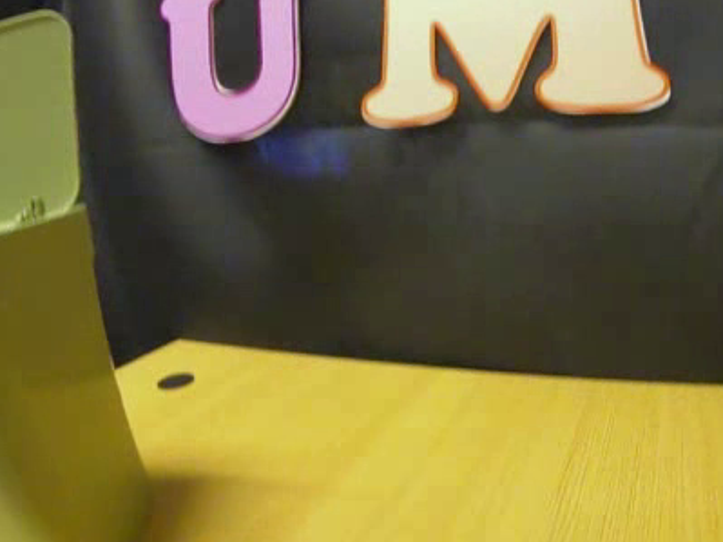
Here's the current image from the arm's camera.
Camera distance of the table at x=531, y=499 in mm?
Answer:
393 mm
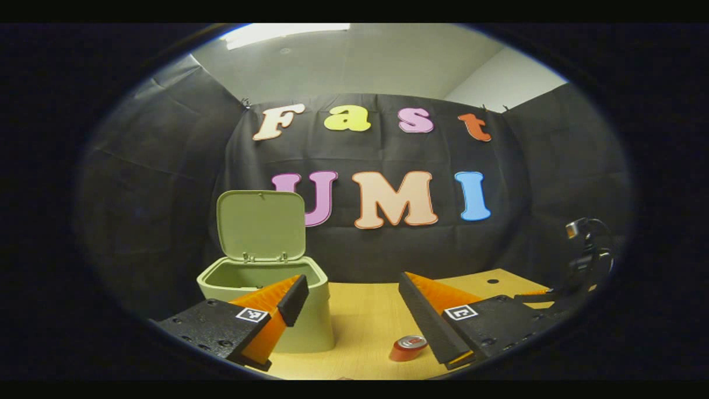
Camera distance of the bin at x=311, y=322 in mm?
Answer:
227 mm
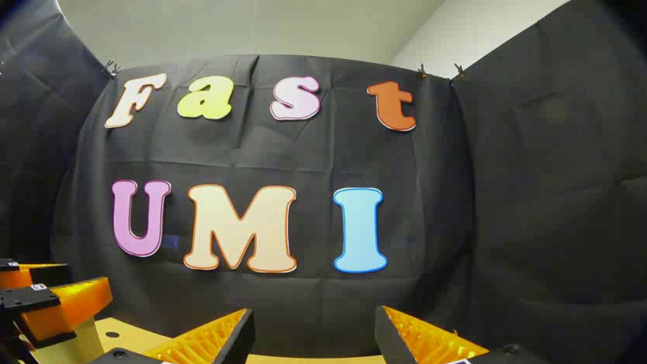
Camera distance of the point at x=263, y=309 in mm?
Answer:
593 mm
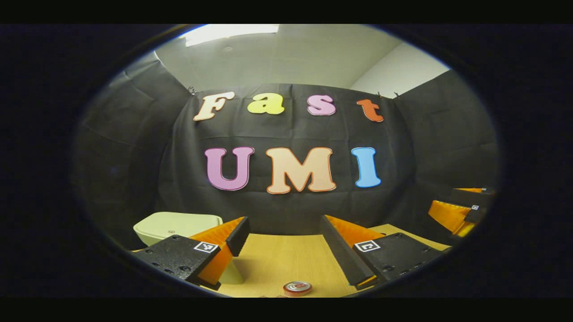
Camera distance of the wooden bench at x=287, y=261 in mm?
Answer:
458 mm
